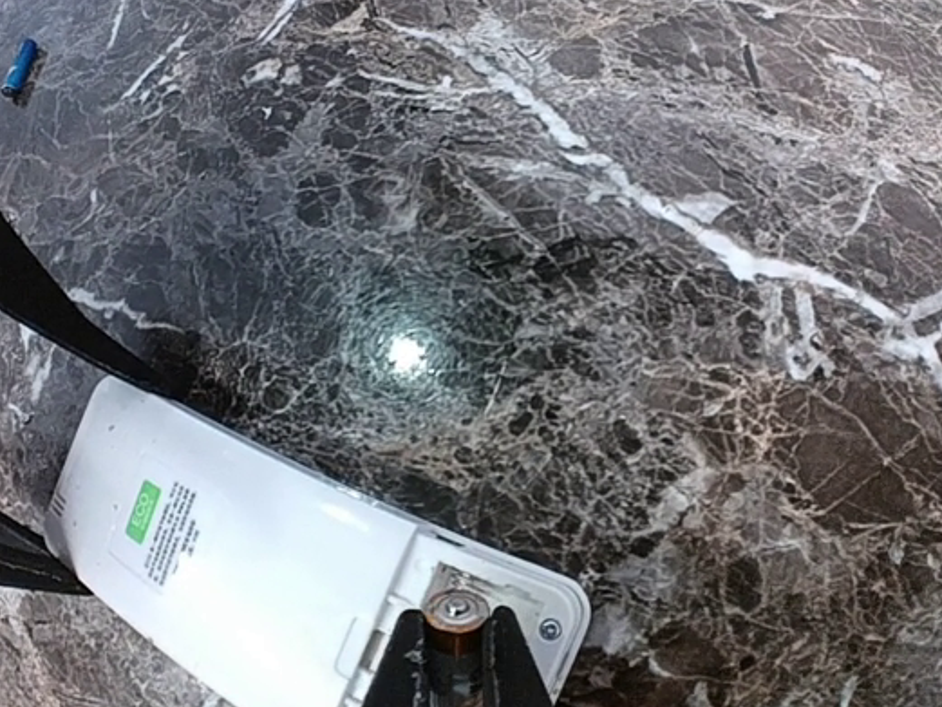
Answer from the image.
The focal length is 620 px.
From the camera's view, which way would the blue battery located at (x=22, y=69) have to be slid to move it toward the gripper, right or left?

right

If the blue battery located at (x=22, y=69) started tipping sideways toward the pale tan battery located at (x=456, y=615), which side of the blue battery located at (x=22, y=69), right or left as the camera sees it, would need a brace?

right

